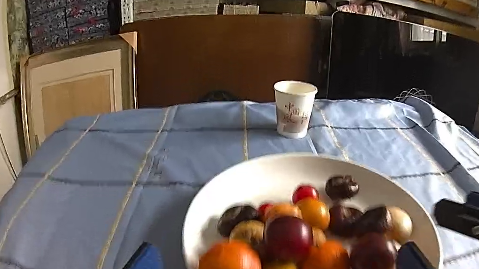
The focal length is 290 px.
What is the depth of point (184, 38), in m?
1.122
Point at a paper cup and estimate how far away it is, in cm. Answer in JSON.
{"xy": [294, 96], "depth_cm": 45.0}
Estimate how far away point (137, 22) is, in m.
1.054
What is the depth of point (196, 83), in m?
1.216
